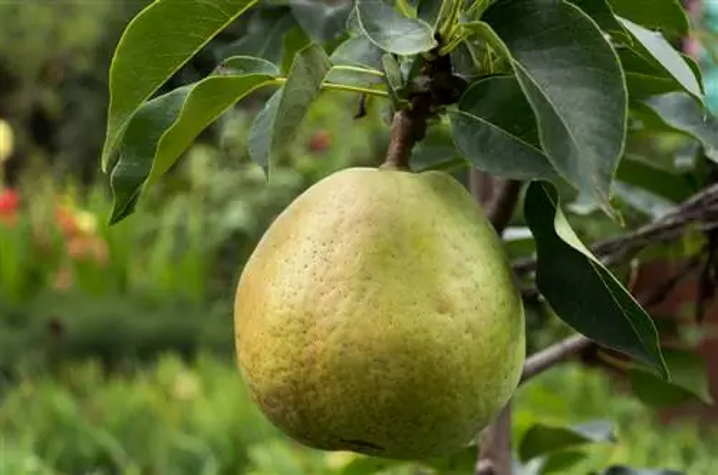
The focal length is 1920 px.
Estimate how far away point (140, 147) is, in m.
0.582
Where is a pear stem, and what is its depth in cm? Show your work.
Location: (421, 108)
Opposite edges: (388, 168), (448, 56)
Span in pixels = sqrt((448 - 388)**2 + (168 - 56)**2) = 127 px
Actual span ~ 3.9 cm
Depth = focal length * actual span / span in pixels = 1920 * 3.9 / 127 = 59.0 cm
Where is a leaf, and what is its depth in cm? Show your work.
Location: (586, 284)
Opposite edges: (524, 198), (664, 376)
Span in pixels = sqrt((664 - 524)**2 + (376 - 198)**2) = 226 px
Actual span ~ 6.9 cm
Depth = focal length * actual span / span in pixels = 1920 * 6.9 / 226 = 58.6 cm
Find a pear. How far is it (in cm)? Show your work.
Location: (381, 317)
Opposite edges: (349, 168), (412, 458)
Span in pixels = sqrt((412 - 349)**2 + (458 - 168)**2) = 297 px
Actual span ~ 8.4 cm
Depth = focal length * actual span / span in pixels = 1920 * 8.4 / 297 = 54.3 cm
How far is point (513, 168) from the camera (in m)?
0.564
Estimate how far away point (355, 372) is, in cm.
53.0
